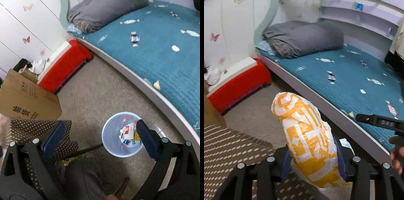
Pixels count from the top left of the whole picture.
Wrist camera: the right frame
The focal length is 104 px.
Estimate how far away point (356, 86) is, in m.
0.684
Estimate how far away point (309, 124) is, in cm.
9.8
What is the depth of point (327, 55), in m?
0.978
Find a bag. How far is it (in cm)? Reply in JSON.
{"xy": [309, 140], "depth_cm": 9.3}
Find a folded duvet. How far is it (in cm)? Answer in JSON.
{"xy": [305, 37], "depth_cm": 79.2}
